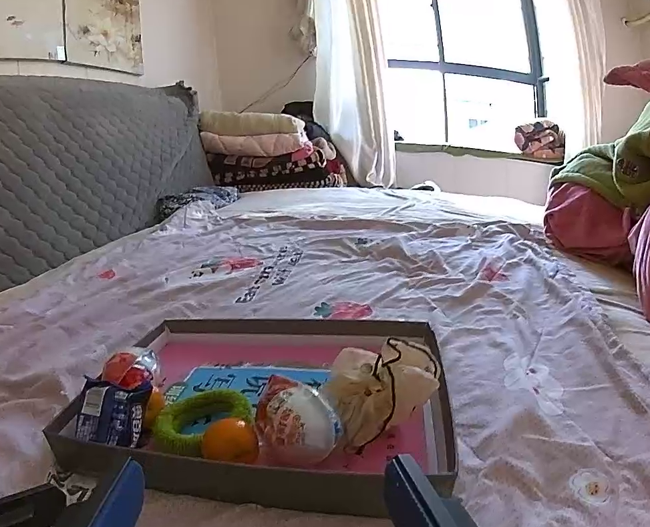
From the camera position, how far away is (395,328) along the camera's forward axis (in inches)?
16.75

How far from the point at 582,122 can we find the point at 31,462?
3.280 meters

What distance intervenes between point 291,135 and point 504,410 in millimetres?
1870

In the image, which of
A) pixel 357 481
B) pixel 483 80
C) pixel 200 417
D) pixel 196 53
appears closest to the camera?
pixel 357 481

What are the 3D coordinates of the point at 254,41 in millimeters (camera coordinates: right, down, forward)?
(-439, -1673, 2683)

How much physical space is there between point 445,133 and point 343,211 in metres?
2.566

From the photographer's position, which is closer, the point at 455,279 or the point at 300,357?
the point at 300,357

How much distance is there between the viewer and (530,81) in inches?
123.58

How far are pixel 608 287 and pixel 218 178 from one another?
181.8 centimetres

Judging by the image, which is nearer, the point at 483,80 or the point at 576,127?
the point at 576,127

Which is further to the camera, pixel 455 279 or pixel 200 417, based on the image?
pixel 455 279

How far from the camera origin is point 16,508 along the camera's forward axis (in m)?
0.103

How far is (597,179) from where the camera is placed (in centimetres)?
81.9

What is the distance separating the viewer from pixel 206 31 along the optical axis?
2522mm

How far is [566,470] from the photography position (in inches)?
9.41

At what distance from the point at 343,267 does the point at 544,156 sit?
8.857 feet

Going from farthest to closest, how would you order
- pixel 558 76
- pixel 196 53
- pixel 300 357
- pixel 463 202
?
pixel 558 76 > pixel 196 53 > pixel 463 202 > pixel 300 357

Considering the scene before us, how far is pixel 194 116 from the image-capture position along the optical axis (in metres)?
1.903

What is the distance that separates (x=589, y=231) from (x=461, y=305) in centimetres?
50.8

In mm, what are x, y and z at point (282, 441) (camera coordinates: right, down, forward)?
(-25, 110, 237)

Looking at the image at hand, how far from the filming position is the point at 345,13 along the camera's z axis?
247.6cm

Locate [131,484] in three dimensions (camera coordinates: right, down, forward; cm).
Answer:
(-5.2, 5.9, 9.0)

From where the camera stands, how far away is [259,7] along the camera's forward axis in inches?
102.57
